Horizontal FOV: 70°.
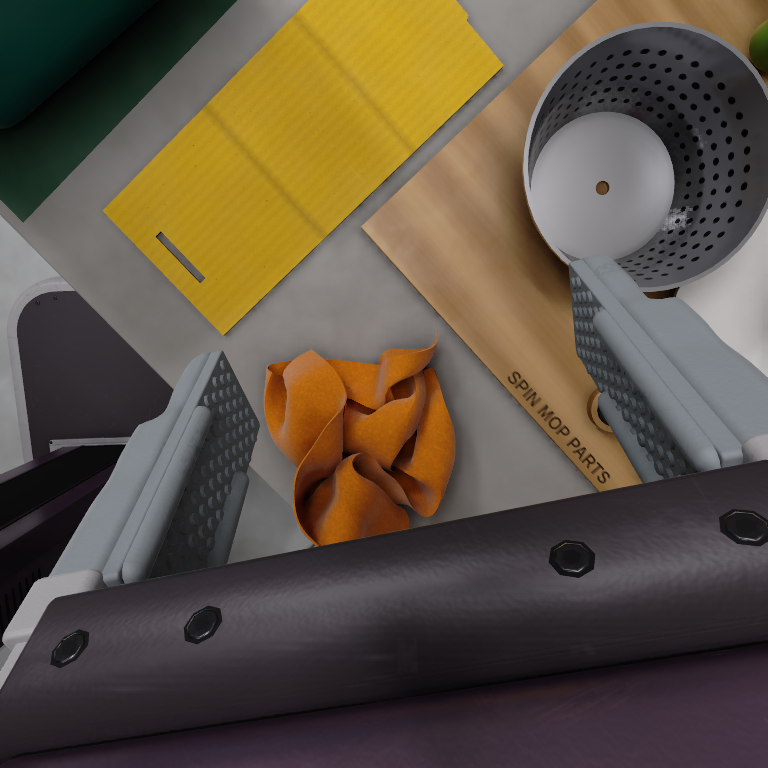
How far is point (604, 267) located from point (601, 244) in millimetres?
350

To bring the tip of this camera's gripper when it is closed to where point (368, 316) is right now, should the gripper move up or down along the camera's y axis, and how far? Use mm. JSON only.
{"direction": "up", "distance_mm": 48}

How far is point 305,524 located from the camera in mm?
423

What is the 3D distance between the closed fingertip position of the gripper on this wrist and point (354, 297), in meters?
0.317

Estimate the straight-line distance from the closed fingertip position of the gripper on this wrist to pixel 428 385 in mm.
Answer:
311

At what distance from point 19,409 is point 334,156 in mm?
938

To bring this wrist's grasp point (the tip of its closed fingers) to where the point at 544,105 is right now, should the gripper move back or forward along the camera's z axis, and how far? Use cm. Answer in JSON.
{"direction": "forward", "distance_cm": 20.8}

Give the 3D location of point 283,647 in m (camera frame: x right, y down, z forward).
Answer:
(-0.011, 0.029, 0.059)

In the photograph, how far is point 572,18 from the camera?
433mm

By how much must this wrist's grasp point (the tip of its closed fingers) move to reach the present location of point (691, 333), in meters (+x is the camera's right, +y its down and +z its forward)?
(0.052, 0.000, -0.053)

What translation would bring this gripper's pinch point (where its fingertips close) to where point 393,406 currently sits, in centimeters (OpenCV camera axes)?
(0.3, 2.7, 27.5)

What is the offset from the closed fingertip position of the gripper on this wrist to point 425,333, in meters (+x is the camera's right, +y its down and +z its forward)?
(0.031, -0.034, 0.314)

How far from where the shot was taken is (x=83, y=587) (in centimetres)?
8.7

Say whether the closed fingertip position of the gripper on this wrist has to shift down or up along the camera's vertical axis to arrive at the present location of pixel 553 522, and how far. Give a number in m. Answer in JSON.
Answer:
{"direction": "down", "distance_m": 0.026}

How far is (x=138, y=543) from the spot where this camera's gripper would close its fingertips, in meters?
0.084

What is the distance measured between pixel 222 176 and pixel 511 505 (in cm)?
37.5

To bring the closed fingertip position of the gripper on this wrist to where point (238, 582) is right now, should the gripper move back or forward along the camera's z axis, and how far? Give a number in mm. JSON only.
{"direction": "back", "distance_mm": 85}

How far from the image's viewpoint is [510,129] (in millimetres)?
436

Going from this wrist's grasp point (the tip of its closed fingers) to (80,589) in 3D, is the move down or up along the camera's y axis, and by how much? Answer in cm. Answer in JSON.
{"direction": "down", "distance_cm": 4.2}

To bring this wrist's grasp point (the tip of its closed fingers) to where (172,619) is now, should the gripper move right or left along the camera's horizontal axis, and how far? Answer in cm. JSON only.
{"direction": "left", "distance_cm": 3.0}
